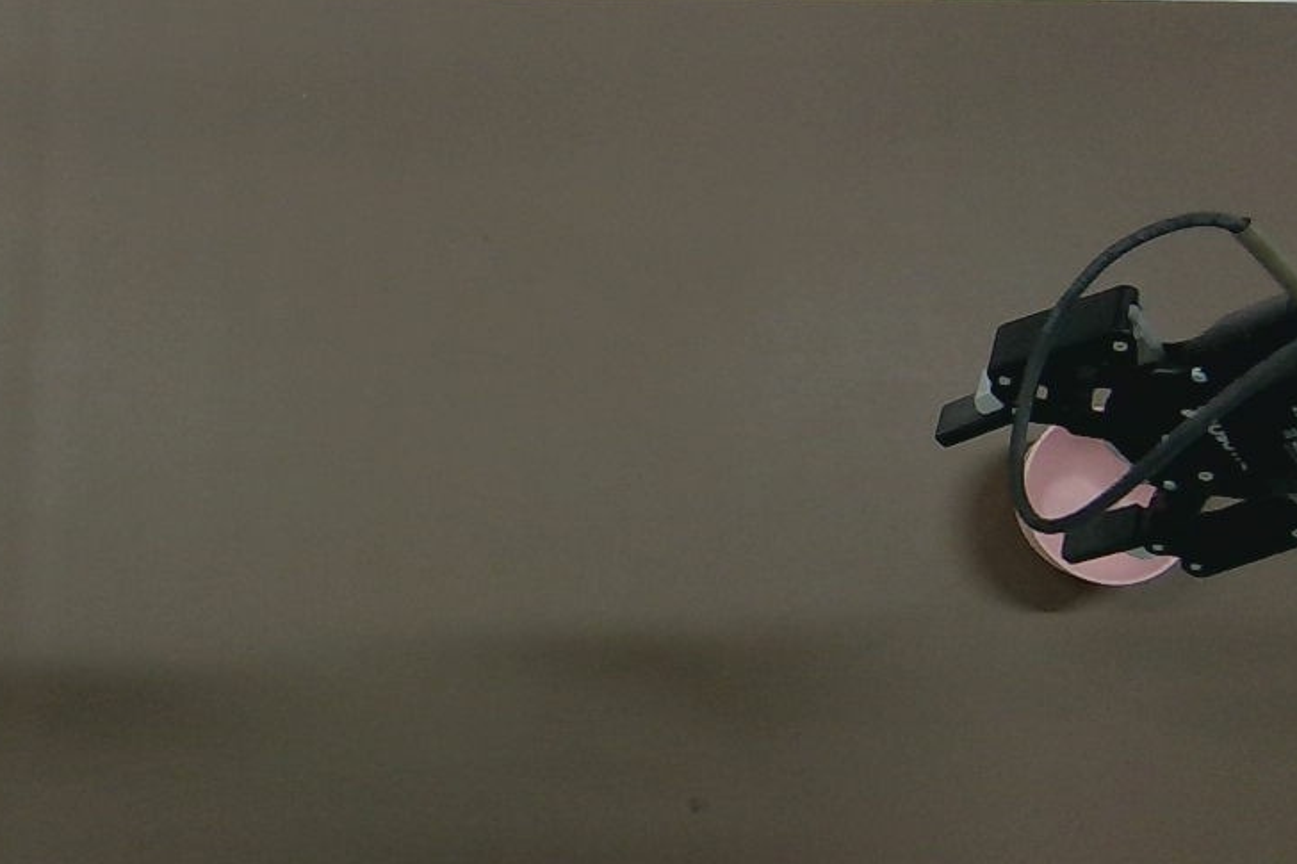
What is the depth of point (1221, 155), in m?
0.924
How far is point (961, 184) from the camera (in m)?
0.918
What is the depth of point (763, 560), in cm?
87.6
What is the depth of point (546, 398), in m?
0.885
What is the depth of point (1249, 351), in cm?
46.0
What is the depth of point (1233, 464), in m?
0.496
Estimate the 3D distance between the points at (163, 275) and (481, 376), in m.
0.246
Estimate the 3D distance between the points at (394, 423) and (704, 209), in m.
0.282
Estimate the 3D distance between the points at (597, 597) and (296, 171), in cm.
38.5
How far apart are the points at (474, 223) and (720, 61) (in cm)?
22.8
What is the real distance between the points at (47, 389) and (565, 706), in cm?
43.8
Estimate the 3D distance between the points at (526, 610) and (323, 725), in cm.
16.4
